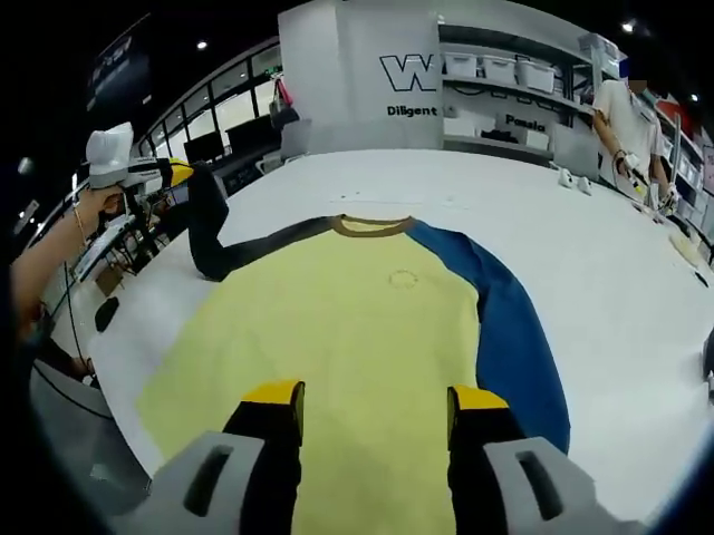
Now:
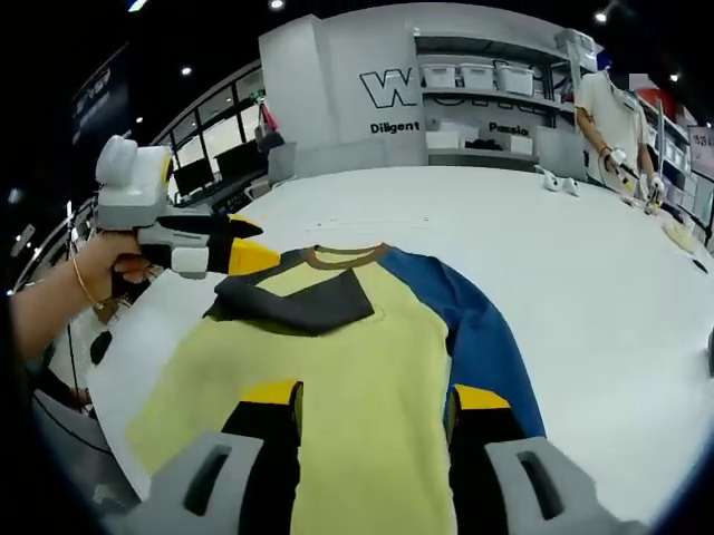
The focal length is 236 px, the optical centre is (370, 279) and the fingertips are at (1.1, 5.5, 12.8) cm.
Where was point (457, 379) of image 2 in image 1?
[485, 348]
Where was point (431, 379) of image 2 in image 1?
[463, 343]
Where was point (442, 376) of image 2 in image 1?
[473, 341]
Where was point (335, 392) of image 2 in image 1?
[365, 356]
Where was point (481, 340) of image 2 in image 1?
[506, 312]
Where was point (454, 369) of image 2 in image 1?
[483, 336]
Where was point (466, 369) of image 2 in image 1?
[494, 337]
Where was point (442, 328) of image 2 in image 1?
[472, 294]
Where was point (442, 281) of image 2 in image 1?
[470, 254]
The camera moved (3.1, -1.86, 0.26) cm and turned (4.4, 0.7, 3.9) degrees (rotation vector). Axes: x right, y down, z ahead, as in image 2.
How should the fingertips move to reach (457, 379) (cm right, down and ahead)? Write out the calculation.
Same point in image 1: (485, 348)
Lens distortion: too large to triangulate
Depth ≈ 17.4 cm
Right of the camera ≈ 7.3 cm
Down from the camera ≈ 8.4 cm
From the fingertips = (right, down, depth) - fingertips = (7.3, 8.4, 17.4) - (1.1, 5.5, 12.8) = (6.2, 2.9, 4.6) cm
Would the fingertips close on that exact spot? no
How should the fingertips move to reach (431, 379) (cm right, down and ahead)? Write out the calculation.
Same point in image 1: (463, 343)
Lens distortion: too large to triangulate
Depth ≈ 17.7 cm
Right of the camera ≈ 5.0 cm
Down from the camera ≈ 8.3 cm
From the fingertips = (right, down, depth) - fingertips = (5.0, 8.3, 17.7) - (1.1, 5.5, 12.8) = (3.9, 2.8, 4.9) cm
Would the fingertips close on that exact spot? no
